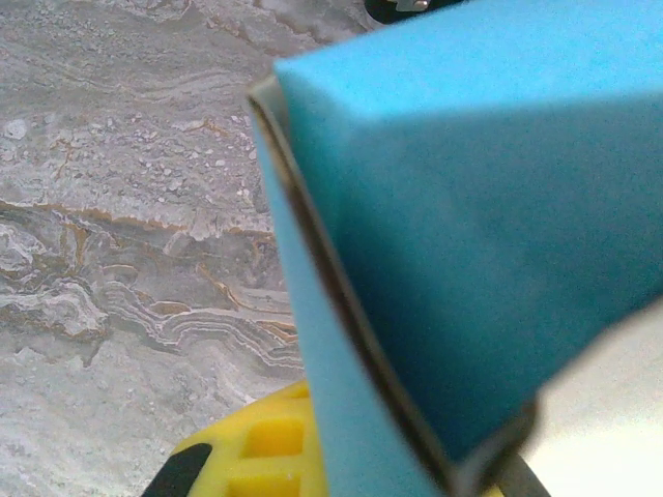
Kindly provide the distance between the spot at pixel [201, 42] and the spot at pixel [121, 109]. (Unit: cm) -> About 5.0cm
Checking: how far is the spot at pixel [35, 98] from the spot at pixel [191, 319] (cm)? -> About 13.2cm
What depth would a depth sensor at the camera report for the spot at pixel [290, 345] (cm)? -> About 17.4cm
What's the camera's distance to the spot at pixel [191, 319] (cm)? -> About 17.6cm
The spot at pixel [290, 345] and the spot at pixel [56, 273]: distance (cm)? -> About 11.0cm
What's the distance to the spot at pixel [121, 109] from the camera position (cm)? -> About 19.2cm
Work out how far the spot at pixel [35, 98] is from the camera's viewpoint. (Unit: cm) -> About 19.3cm
